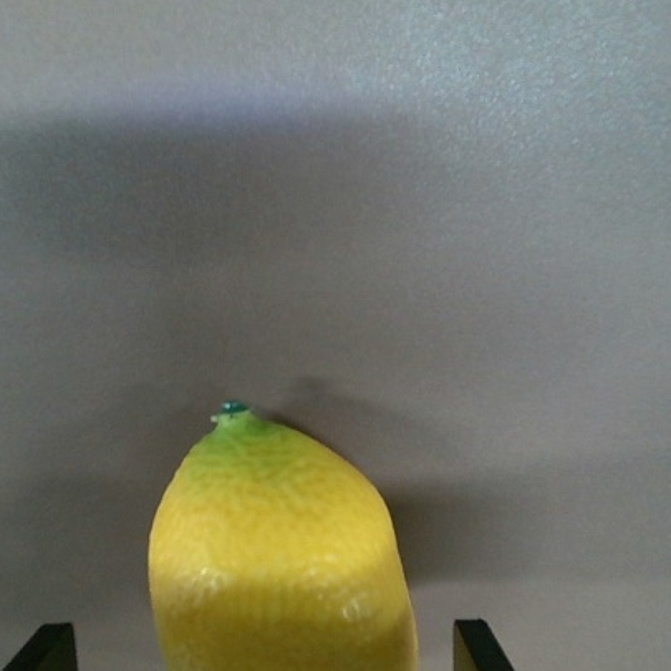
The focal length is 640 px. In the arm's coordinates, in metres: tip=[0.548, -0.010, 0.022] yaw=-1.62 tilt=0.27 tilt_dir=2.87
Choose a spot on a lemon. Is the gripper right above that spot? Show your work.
Lemon: pixel (280, 592)
Where the gripper would land: (266, 630)
Gap right in the picture ≈ 0.006 m
Gap up in the picture ≈ 0.029 m
Picture right, in the arm's axes = (cos(yaw), sin(yaw)) = (cos(-1.62), sin(-1.62)) = (-0.049, -0.999)
Picture up, in the arm's axes = (-sin(yaw), cos(yaw)) = (0.999, -0.049)
Move = gap right * picture right + gap up * picture up = 0.006 * (-0.049, -0.999) + 0.029 * (0.999, -0.049) = (0.029, -0.007) m
Target = tip + move = (0.548, -0.010) + (0.029, -0.007) = (0.577, -0.017) m
Distance to move = sqrt(0.029^2 + (-0.007)^2) = 0.030 m
Lined up (within 0.02 m)? 0.030 >= 0.02, so no
